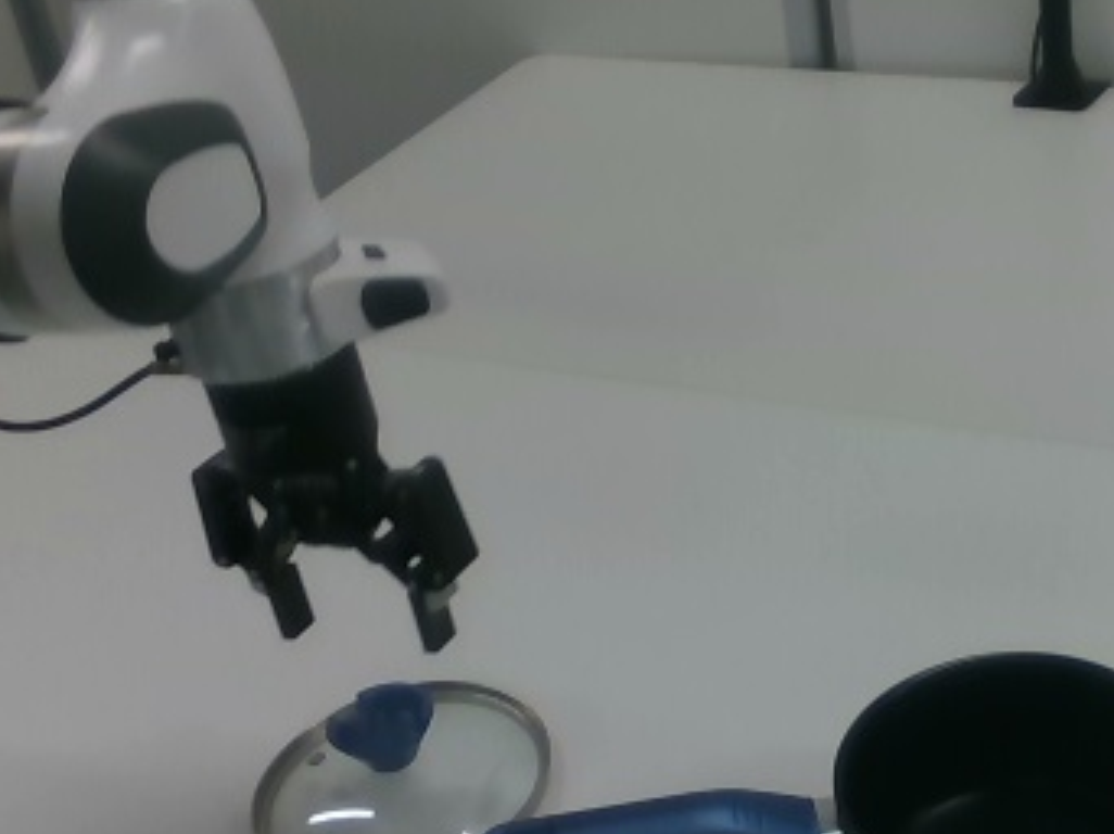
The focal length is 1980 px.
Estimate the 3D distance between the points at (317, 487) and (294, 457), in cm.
3.7
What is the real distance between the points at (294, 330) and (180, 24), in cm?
14.7
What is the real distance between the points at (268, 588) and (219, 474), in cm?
6.7
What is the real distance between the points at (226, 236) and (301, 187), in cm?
8.1
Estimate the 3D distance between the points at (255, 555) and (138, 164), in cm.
27.7
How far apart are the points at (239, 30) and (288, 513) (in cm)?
24.4
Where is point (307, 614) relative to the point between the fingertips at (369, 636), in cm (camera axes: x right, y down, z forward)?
-3.8, -1.1, 2.2
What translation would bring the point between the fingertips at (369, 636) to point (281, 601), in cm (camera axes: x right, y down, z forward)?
-4.7, -1.9, 0.2
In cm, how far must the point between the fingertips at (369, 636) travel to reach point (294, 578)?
5.3
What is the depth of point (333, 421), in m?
0.954
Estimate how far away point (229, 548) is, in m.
1.034
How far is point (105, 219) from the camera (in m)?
0.797
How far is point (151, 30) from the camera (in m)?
0.845
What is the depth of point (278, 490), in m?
0.997
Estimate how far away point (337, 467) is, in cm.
97.1
